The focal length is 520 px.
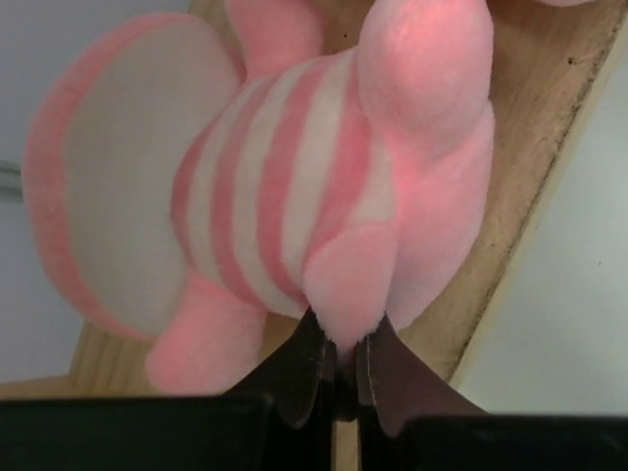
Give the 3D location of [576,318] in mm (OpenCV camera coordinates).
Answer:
(176, 55, 338)

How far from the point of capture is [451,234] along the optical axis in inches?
4.94

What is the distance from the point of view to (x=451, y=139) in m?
0.115

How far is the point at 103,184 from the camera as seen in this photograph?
163 millimetres

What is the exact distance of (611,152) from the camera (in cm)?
33.3

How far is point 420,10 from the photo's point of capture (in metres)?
0.104

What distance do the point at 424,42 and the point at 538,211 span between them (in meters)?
0.082

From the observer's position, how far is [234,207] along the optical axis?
0.139m

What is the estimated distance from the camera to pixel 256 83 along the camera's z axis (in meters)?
0.155

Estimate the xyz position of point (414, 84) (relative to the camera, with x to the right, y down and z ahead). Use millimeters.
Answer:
(21, -31, 106)

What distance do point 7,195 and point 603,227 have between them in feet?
1.798

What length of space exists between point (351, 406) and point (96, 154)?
10.7 cm

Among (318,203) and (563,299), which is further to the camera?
(563,299)

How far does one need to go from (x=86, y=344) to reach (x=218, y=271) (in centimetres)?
18.4

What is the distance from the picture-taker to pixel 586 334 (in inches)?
13.13

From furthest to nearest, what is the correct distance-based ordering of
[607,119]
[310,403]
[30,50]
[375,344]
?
[30,50], [607,119], [375,344], [310,403]

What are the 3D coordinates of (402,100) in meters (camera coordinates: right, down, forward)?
(0.019, -0.028, 0.109)

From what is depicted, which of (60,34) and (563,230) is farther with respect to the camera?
(60,34)

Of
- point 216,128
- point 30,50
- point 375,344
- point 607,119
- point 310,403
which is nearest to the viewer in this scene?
point 310,403

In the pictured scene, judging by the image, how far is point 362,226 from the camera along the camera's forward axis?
0.384ft

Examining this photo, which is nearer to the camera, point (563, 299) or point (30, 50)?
point (563, 299)

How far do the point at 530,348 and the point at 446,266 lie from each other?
261 mm
